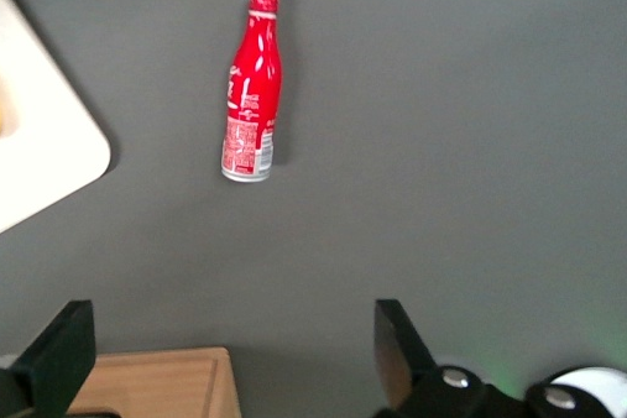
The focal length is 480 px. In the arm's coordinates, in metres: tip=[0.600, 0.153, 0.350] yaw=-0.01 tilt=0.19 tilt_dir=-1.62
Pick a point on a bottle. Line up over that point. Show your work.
Bottle: pixel (255, 73)
Spot straight below the gripper: (251, 100)
Error right in the picture ≈ 0.004 m
Error up in the picture ≈ 0.025 m
Picture right, in the arm's axes = (cos(yaw), sin(yaw)) = (cos(-0.01), sin(-0.01)) = (1.000, -0.010)
Picture up, in the arm's axes = (-sin(yaw), cos(yaw)) = (0.010, 1.000)
Move = error right * picture right + error up * picture up = 0.004 * (1.000, -0.010) + 0.025 * (0.010, 1.000) = (0.004, 0.025) m
Target = tip + move = (0.600, 0.153) + (0.004, 0.025) = (0.604, 0.178) m
Distance to move = sqrt(0.004^2 + 0.025^2) = 0.025 m
Lined up before the move (within 0.02 m)? 0.025 >= 0.02, so no
